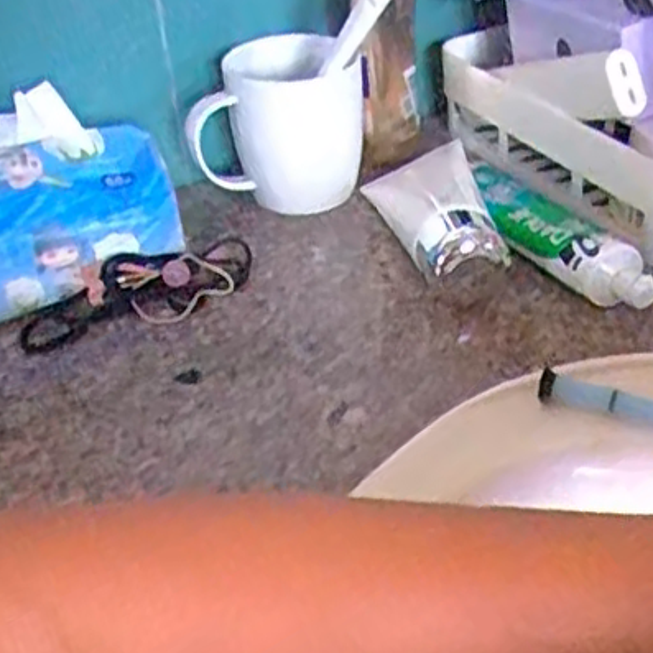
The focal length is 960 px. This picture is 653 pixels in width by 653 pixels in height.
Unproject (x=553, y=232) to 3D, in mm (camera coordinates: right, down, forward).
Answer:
(130, -54, 540)

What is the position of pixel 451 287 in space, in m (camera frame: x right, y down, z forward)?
(0.069, -0.022, 0.524)

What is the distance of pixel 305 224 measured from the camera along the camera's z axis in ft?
2.028

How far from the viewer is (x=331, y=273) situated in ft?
1.851

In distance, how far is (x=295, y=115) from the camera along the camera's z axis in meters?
0.597

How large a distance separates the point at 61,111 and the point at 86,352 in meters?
0.139

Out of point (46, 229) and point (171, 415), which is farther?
point (46, 229)

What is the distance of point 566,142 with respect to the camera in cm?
60.4

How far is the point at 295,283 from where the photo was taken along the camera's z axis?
56.6cm

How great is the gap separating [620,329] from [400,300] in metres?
0.122

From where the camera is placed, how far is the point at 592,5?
0.583m

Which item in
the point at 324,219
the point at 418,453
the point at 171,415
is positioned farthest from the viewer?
the point at 324,219

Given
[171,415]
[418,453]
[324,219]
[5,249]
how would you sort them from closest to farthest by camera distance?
[418,453], [171,415], [5,249], [324,219]

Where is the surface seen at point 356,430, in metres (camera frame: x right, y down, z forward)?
(0.014, 0.050, 0.462)

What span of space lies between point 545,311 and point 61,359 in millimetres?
263

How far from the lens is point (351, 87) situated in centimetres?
59.9

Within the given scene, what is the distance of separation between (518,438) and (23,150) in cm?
31.9

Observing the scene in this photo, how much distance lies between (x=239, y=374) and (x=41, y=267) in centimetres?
13.7

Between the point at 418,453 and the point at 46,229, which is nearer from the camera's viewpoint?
the point at 418,453

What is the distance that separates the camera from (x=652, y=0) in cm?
55.5

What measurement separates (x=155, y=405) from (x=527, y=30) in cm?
34.3

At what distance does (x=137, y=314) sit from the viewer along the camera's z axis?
21.62 inches

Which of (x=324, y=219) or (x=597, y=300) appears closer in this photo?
(x=597, y=300)
